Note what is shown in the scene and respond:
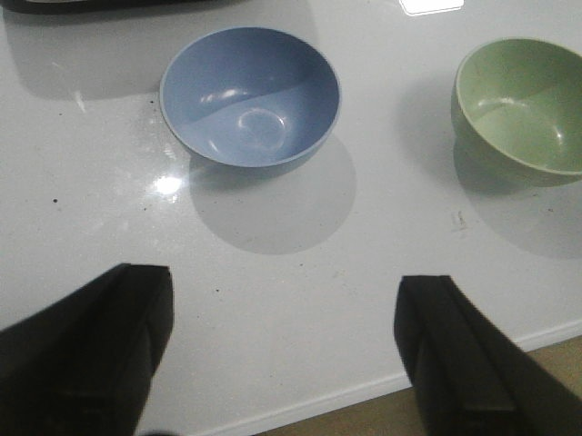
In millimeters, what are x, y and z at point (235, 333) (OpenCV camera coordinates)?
(-38, 92, 304)

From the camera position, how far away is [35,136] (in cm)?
36.8

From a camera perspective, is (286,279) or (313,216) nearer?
(286,279)

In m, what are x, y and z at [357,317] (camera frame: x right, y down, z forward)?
(0.047, 0.084, 0.315)

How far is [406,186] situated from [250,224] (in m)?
0.132

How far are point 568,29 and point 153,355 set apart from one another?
534 mm

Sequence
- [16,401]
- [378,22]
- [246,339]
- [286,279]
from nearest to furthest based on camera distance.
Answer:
1. [16,401]
2. [246,339]
3. [286,279]
4. [378,22]

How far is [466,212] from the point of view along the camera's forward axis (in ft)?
1.179

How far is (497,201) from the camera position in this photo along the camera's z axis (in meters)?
0.366

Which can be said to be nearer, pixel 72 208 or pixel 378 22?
pixel 72 208

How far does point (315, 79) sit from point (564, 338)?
10.48 inches

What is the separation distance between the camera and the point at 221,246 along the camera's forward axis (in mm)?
332

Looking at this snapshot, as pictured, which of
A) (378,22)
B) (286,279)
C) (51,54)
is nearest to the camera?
(286,279)

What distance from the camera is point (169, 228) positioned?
337mm

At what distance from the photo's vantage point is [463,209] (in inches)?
14.18

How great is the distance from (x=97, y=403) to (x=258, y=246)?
262mm

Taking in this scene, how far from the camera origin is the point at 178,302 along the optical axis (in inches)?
12.26

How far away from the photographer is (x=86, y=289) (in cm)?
9.4

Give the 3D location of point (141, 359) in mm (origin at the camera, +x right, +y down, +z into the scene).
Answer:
(-29, 31, 87)

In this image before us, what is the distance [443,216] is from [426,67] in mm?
160

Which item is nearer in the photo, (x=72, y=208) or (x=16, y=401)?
(x=16, y=401)

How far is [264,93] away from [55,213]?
19.3 centimetres

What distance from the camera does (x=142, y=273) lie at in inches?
4.11
